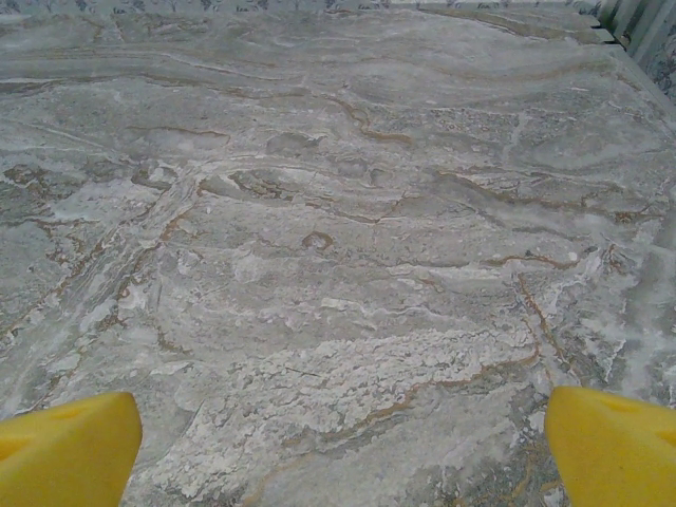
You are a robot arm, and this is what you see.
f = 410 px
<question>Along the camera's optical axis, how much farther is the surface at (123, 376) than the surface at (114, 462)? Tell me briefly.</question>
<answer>Looks like 7.7 cm.</answer>
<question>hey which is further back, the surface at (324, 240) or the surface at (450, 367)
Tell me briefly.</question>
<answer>Probably the surface at (324, 240).</answer>
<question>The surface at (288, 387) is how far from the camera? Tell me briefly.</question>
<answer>Depth: 15.9 cm.</answer>
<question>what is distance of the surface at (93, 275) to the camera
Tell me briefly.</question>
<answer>19.1 cm.</answer>
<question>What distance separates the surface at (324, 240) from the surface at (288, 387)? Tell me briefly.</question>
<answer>About 7.4 cm, straight-line.</answer>
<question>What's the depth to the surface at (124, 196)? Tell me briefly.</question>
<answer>Roughly 22.2 cm from the viewpoint.</answer>
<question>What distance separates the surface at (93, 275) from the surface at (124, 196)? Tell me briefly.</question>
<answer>5.1 cm</answer>
